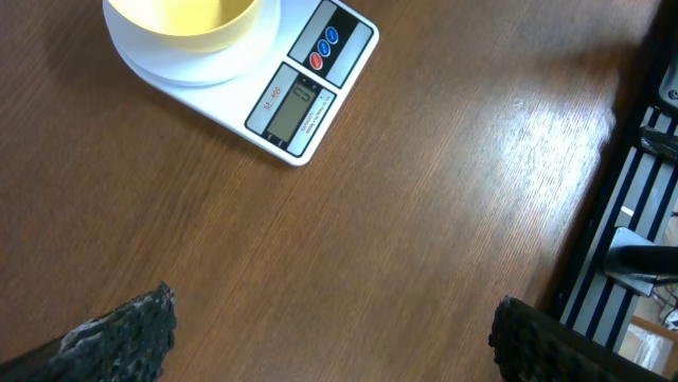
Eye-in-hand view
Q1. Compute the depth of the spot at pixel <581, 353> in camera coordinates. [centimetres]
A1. 6.6

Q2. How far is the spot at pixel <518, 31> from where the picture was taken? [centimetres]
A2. 34.9

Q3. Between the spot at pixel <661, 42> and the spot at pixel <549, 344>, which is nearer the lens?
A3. spot at pixel <549, 344>

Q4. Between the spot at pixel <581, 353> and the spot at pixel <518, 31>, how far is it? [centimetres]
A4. 37.0

